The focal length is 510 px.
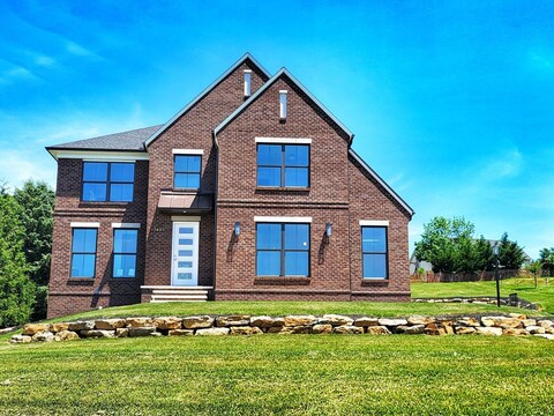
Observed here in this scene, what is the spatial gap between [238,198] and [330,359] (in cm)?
1027

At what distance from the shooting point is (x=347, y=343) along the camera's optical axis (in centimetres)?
1177

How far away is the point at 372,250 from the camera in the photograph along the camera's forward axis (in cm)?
2086

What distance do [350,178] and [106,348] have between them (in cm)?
1261

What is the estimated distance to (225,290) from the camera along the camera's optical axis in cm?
1883

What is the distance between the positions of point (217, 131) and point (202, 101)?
119 inches

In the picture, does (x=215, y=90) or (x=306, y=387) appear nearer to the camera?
(x=306, y=387)

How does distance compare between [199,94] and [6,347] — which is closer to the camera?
[6,347]

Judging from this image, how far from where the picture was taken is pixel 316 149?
19991 mm

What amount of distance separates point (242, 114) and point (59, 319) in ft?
32.5

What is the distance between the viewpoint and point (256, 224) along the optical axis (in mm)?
19407

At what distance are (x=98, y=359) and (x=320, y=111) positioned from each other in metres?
13.1

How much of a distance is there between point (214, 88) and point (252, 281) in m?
8.71

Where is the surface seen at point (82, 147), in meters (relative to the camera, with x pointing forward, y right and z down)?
(21.63, -8.35, -2.61)

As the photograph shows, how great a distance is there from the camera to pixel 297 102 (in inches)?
793

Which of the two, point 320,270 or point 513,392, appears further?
point 320,270

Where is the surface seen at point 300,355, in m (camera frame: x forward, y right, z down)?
(10.45, 0.48, 3.00)

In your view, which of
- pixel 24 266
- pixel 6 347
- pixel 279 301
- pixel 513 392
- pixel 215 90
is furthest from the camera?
pixel 24 266

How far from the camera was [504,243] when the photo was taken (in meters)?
55.3

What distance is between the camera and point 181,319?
13.3 meters

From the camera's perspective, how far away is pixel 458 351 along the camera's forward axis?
35.9 feet

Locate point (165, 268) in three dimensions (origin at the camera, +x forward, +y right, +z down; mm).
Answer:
(20497, -4505, 2446)

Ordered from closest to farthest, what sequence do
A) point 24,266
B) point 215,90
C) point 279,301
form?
point 279,301 < point 215,90 < point 24,266
